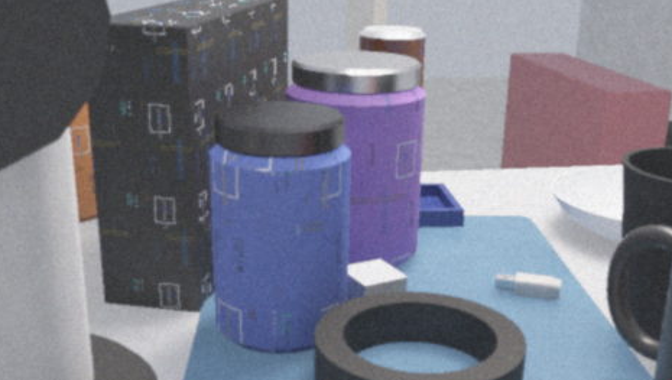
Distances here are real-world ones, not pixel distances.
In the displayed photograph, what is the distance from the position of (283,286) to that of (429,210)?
0.23 m

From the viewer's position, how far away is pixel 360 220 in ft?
1.74

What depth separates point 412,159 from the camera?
0.54m

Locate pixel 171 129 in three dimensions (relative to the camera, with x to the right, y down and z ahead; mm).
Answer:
(-88, -32, 461)

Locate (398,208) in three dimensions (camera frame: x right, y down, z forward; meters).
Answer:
(0.039, 0.012, 0.537)

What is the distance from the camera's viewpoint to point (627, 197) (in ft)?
1.46

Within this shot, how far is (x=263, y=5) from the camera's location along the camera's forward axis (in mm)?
581

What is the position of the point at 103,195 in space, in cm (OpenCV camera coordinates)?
(-13.1, 0.3, 48.1)

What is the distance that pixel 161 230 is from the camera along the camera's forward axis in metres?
0.48

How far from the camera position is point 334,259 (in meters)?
0.44

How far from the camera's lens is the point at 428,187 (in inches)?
27.33

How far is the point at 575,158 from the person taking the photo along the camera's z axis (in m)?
2.15

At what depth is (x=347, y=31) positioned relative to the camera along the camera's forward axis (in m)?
2.34
